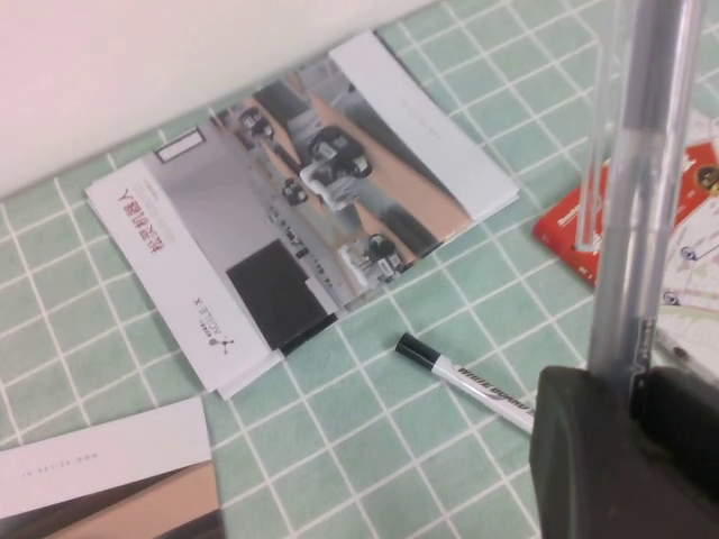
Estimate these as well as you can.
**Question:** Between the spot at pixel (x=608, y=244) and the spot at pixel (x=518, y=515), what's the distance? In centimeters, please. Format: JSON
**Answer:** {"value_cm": 39.8}

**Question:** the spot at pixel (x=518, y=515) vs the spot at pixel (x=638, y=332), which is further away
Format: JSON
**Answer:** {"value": "spot at pixel (x=518, y=515)"}

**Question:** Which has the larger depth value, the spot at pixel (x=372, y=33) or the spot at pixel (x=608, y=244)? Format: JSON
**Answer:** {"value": "spot at pixel (x=372, y=33)"}

